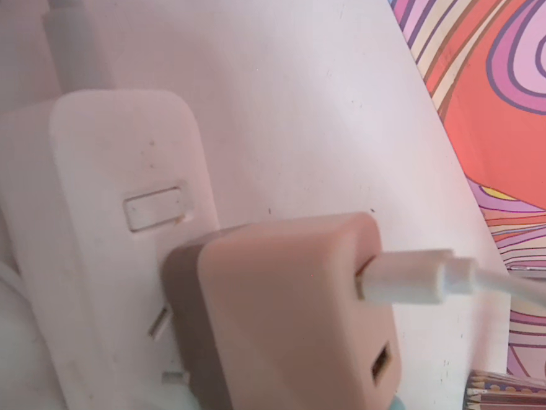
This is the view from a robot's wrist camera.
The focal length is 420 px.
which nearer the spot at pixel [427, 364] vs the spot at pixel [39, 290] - the spot at pixel [39, 290]
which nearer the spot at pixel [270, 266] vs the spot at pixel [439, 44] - the spot at pixel [270, 266]
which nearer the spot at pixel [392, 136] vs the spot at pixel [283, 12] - the spot at pixel [283, 12]
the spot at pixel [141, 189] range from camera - 95 mm
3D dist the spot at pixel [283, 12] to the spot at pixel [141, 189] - 125 mm
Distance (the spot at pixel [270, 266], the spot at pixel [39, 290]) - 54 mm
